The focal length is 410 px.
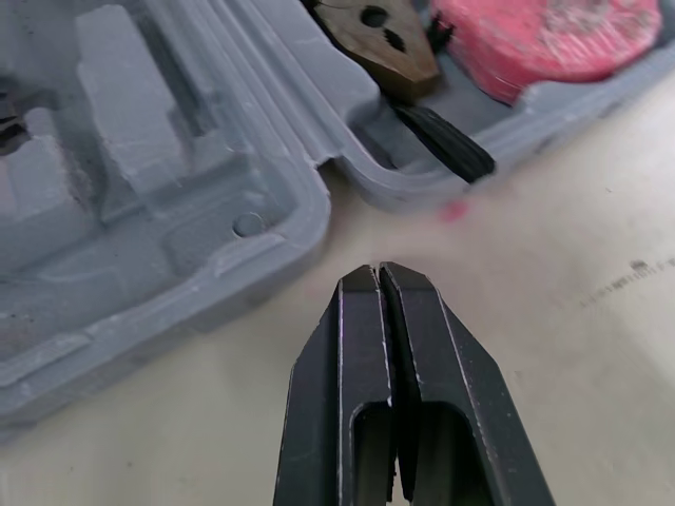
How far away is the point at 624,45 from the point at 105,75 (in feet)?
0.438

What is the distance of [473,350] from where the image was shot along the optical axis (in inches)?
2.60

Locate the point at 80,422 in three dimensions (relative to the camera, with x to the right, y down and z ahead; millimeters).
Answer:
(-64, 41, 101)

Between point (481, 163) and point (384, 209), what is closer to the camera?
point (481, 163)

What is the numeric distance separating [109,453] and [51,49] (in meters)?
0.128

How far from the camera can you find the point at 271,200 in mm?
113

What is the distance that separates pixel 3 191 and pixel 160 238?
38 mm

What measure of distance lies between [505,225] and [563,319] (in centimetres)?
3.0

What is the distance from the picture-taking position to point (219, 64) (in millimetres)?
109

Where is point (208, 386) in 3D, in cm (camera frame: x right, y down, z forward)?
(-3.3, 3.2, 10.4)

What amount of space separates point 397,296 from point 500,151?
4.7 centimetres

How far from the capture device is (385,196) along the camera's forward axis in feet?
0.336

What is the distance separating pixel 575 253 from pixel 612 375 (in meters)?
0.034

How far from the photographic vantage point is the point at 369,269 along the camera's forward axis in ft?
0.318

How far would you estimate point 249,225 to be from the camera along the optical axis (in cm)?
11.2

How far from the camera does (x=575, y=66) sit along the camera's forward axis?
100 millimetres

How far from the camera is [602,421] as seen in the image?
10.0 centimetres

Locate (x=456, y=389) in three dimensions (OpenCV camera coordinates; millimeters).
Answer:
(16, 19, 59)

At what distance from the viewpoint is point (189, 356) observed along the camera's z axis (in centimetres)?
10.7
